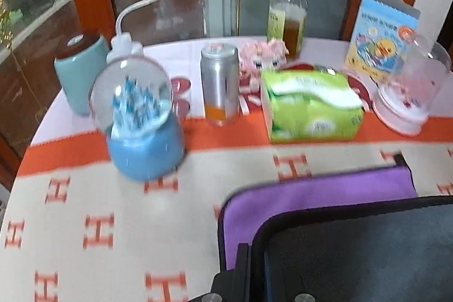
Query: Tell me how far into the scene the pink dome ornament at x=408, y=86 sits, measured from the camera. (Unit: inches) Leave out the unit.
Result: 13.1
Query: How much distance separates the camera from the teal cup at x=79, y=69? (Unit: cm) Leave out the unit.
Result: 30.7
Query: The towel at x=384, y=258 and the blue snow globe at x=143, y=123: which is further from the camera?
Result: blue snow globe
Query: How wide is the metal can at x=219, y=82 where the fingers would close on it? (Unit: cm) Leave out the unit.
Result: 5.2
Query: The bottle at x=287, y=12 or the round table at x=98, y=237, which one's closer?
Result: round table
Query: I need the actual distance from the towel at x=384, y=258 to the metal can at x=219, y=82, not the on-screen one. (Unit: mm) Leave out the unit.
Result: 286
